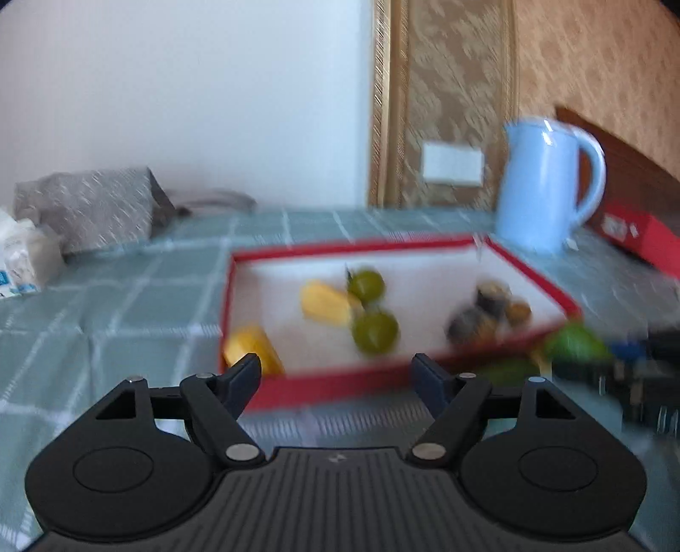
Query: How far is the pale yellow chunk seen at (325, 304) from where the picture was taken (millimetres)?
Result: 260 millimetres
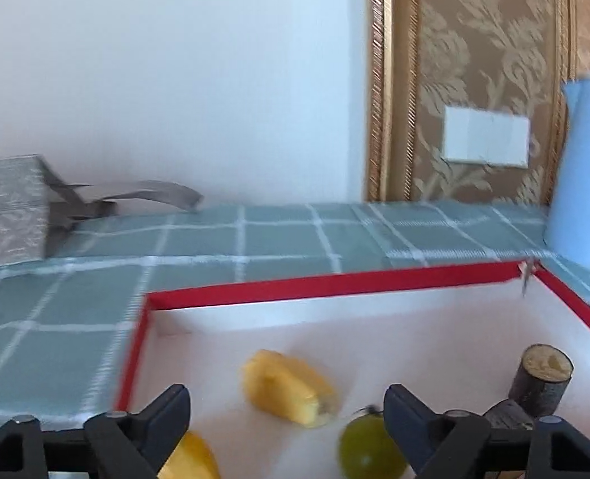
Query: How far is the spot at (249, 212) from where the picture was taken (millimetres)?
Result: 545 millimetres
